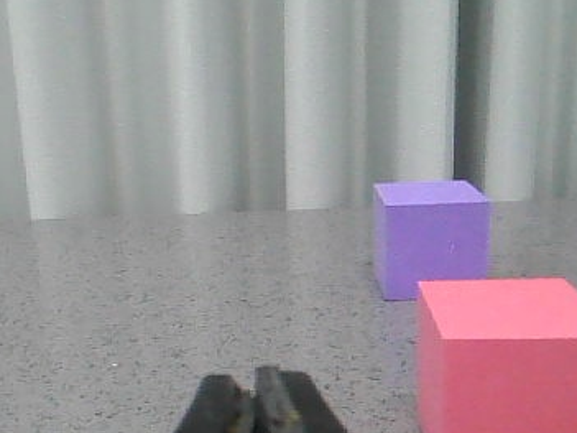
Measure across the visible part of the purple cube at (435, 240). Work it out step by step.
Physical span ≈ 6.5 cm
Edge pixels: (375, 240), (487, 240)
Apparent span = 487 - 375 = 112 px
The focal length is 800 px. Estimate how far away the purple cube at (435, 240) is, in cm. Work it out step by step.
Depth = focal length · physical span / apparent span = 800 · 6.5 / 112 = 46.4 cm
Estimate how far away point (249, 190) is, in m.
0.743
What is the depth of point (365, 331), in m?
0.442
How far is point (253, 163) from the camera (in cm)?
73.7
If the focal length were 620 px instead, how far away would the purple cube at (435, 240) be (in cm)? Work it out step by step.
Depth = focal length · physical span / apparent span = 620 · 6.5 / 112 = 36.0 cm
